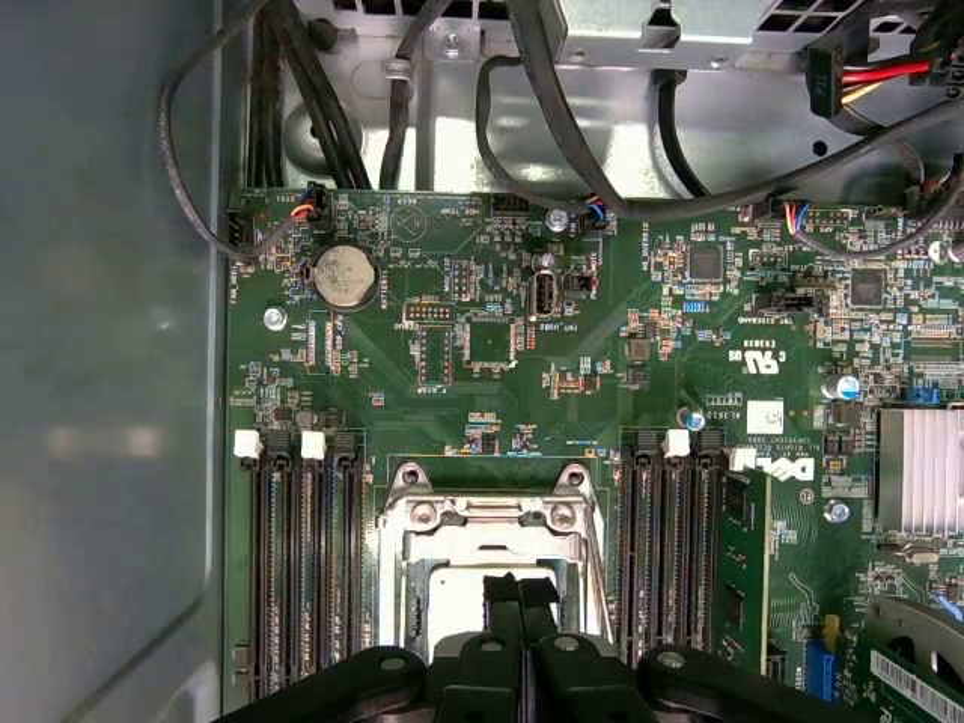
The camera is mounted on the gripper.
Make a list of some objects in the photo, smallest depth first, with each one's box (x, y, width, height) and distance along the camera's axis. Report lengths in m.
1. black cable: [508, 0, 456, 223], 0.133 m
2. silver heatsink: [878, 410, 86, 128], 0.196 m
3. black memory slot: [283, 471, 18, 213], 0.196 m
4. black memory slot: [340, 456, 23, 201], 0.196 m
5. black memory slot: [313, 459, 23, 211], 0.197 m
6. black memory slot: [688, 456, 33, 193], 0.199 m
7. black memory slot: [657, 459, 28, 184], 0.200 m
8. black memory slot: [640, 456, 24, 193], 0.201 m
9. black memory slot: [673, 456, 27, 189], 0.202 m
10. black memory slot: [618, 449, 24, 215], 0.203 m
11. black cable: [270, 0, 102, 190], 0.203 m
12. green motherboard: [224, 191, 740, 530], 0.206 m
13. black cable: [270, 3, 84, 185], 0.209 m
14. black cable: [654, 71, 55, 126], 0.209 m
15. black cable: [246, 9, 22, 179], 0.213 m
16. black cable: [261, 21, 24, 167], 0.214 m
17. black cable: [380, 0, 72, 190], 0.216 m

